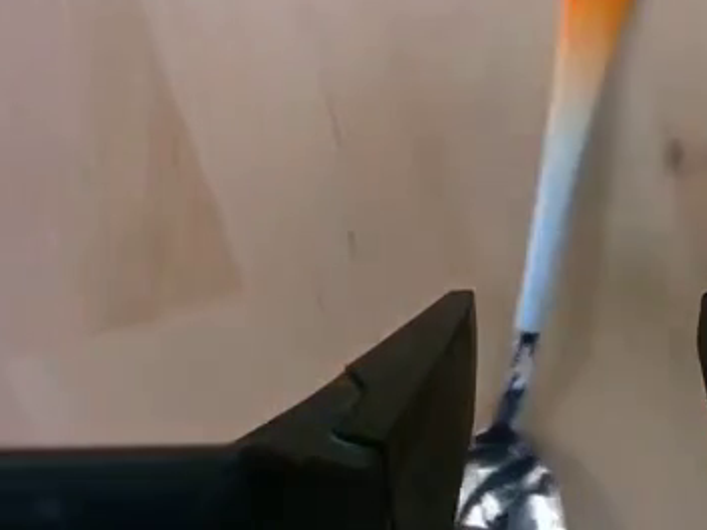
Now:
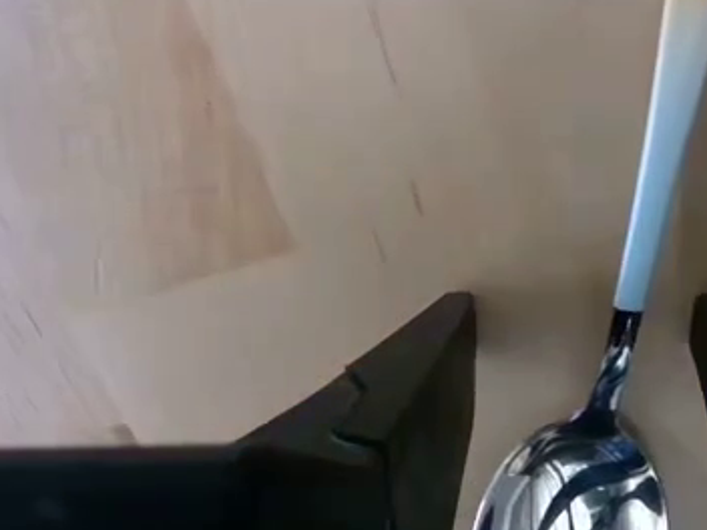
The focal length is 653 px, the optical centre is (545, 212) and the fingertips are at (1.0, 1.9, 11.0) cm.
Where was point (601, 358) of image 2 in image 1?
[504, 378]
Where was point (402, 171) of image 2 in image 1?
[340, 223]
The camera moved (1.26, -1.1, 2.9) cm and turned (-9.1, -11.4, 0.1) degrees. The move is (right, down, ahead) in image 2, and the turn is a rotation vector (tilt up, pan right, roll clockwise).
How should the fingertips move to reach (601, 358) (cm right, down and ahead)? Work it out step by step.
Same point in image 1: (504, 378)
Lens distortion: small
Without the rotation = (504, 378) rotated by (9.1, 11.4, -0.1) degrees = (634, 271)
Parallax in y = 271 - 358 = -87 px
Pixels from centre = 271 - 212 = 59 px
Depth = (focal length * move down - pixels from centre * move ahead) / parallax = (653 * (-1.1) - 59 * 2.9) / (-87) = (-718.3 - 171.1) / (-87) = -889.4 / (-87) = 10.2 cm
Right of the camera = (x - centre x) * depth / focal length = (601 - 545) * 10.2 / 653 = 0.9 cm
Down from the camera = (y - centre y) * depth / focal length = (358 - 212) * 10.2 / 653 = 2.3 cm
Offset = (right, down, depth) - fingertips = (0.9, 2.3, 10.2) - (1.0, 1.9, 11.0) = (-0.1, 0.4, -0.8) cm
Would the fingertips close on that exact spot? yes
